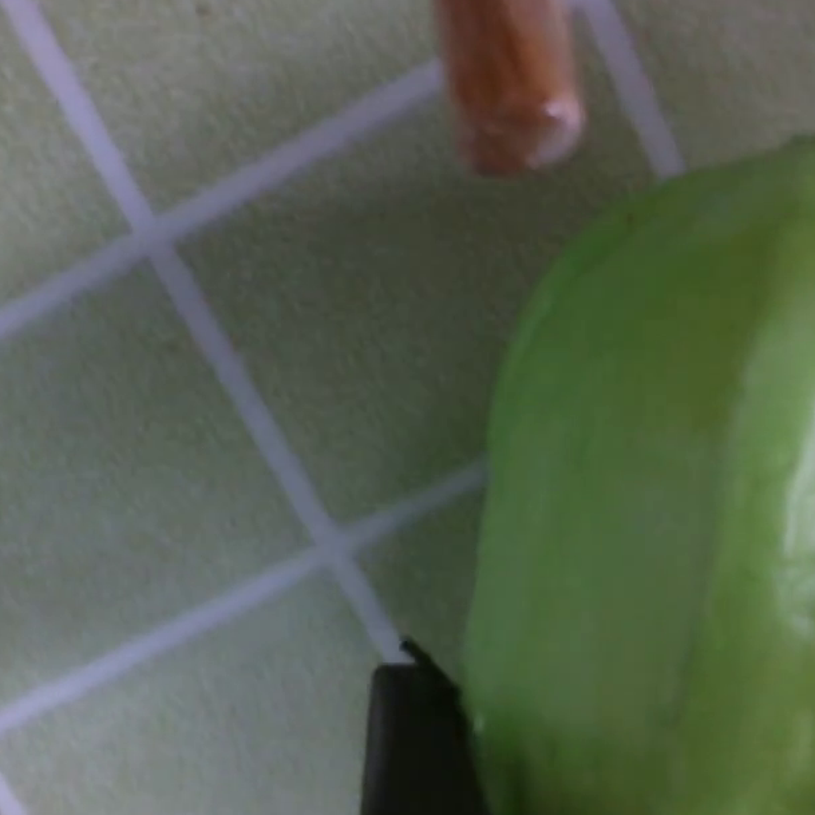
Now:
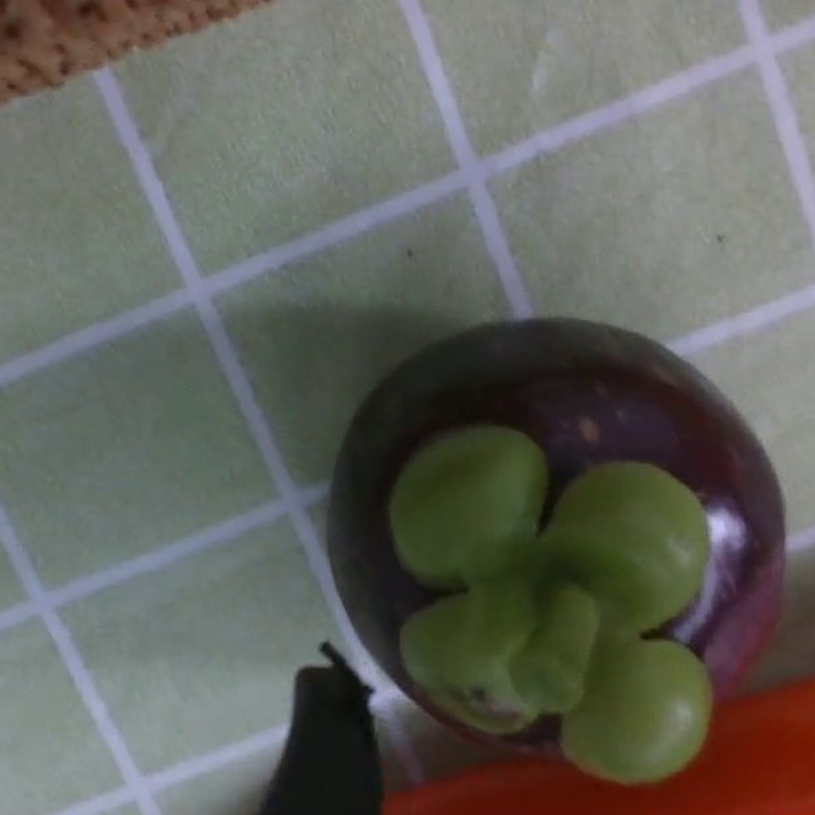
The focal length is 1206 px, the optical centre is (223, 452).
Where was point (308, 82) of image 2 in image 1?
out of view
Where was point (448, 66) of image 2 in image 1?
out of view
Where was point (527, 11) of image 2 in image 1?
out of view
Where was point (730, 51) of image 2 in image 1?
out of view
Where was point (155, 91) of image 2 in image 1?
out of view
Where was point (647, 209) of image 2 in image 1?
out of view
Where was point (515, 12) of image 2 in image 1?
out of view
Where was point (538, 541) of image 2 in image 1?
out of view
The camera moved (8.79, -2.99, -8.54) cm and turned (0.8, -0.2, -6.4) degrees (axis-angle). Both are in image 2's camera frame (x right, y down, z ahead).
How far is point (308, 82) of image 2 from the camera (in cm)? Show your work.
Match in image 1: out of view, so can't triangulate
Depth by eye ~ 18.8 cm
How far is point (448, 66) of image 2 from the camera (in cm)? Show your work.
Match in image 1: out of view, so can't triangulate
Depth by eye ~ 18.7 cm
